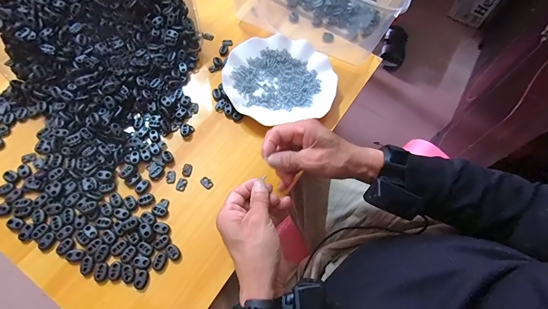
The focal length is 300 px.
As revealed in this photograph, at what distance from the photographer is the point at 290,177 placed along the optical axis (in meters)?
0.38

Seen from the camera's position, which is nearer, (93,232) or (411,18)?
(93,232)

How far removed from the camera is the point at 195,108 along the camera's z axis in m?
0.49

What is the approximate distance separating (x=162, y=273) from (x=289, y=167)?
7.98 inches

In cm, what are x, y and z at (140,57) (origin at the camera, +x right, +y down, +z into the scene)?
(-22.0, -16.1, 50.1)

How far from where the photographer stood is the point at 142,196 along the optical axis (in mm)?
410

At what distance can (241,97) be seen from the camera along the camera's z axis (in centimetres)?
48.2

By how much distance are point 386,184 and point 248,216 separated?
169 mm

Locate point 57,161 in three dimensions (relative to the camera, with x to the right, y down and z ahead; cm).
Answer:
(-30.1, 1.0, 42.3)

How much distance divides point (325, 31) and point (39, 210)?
545mm

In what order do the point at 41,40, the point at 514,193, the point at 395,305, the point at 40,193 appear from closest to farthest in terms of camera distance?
the point at 395,305, the point at 514,193, the point at 40,193, the point at 41,40

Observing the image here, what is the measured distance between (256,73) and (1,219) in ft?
1.33

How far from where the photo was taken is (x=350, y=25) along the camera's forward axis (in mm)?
602

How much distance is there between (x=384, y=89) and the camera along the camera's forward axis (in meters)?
1.23

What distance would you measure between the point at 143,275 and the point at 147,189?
11.2 cm

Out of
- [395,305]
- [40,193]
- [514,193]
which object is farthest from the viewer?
[40,193]

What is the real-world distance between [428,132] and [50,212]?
125.5cm

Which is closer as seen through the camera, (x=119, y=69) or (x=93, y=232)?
(x=93, y=232)

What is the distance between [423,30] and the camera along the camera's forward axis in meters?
1.64

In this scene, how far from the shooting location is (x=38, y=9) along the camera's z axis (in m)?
0.46

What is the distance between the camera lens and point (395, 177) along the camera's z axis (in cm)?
37.8

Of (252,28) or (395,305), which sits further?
(252,28)

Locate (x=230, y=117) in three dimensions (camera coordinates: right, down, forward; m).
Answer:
(-0.069, -0.059, 0.481)
